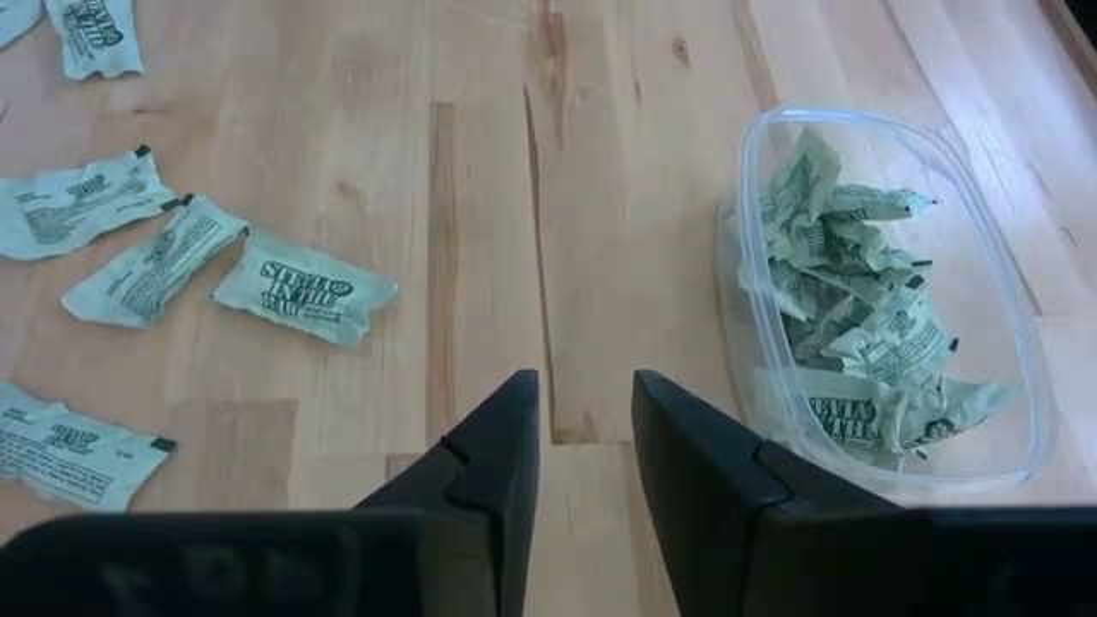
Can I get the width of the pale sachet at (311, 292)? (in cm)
2.9 centimetres
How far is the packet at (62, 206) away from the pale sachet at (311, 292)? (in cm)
9.7 centimetres
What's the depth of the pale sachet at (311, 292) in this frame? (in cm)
20.0 centimetres
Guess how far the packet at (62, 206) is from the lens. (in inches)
7.9 inches
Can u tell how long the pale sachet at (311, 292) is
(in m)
0.051 metres
